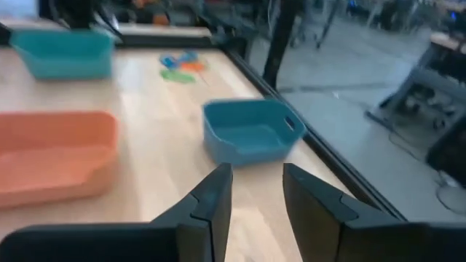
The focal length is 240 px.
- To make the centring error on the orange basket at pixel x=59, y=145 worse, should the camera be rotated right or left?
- right
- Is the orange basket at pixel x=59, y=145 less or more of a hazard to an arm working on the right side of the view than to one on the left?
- less
